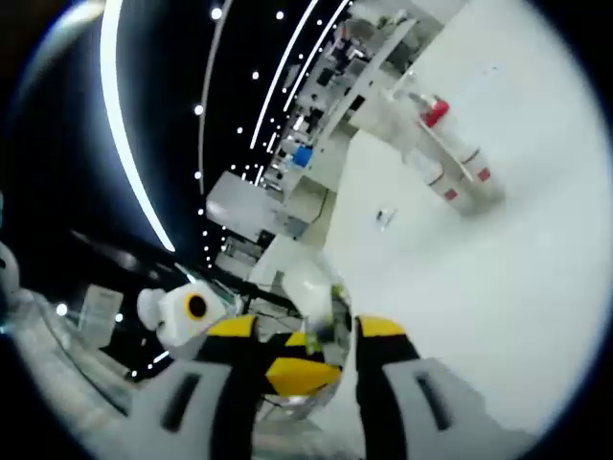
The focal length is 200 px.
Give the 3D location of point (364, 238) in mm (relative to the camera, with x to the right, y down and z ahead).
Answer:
(133, 23, 451)

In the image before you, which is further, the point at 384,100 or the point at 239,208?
the point at 239,208

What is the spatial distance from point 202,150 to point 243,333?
406.0 cm

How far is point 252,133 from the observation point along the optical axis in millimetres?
4859

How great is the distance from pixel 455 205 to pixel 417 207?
4.78 inches

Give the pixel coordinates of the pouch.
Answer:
(310, 291)

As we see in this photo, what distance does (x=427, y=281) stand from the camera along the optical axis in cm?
22.7

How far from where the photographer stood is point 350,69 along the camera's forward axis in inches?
113.59

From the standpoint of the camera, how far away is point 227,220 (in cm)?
444.7

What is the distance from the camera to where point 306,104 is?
189.17 inches

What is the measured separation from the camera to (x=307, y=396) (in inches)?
3.63

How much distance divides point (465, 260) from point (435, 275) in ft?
0.157

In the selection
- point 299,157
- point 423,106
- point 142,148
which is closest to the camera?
point 423,106

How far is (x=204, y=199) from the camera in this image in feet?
14.856

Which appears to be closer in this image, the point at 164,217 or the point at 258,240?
the point at 164,217

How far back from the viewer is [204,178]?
160.01 inches

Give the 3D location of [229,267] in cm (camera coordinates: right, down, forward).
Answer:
(-205.9, 106.0, 501.2)

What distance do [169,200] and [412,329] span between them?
13.409 feet

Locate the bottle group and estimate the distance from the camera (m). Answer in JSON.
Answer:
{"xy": [456, 163], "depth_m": 0.161}
